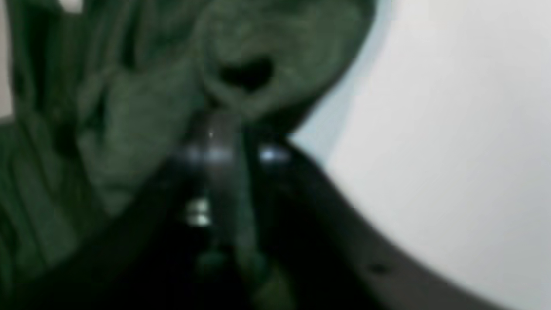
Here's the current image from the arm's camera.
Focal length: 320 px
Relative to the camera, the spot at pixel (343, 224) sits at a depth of 7.0 cm.
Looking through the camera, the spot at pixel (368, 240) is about 6.6 cm away.
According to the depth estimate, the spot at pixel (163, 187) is 8.1 cm from the camera.
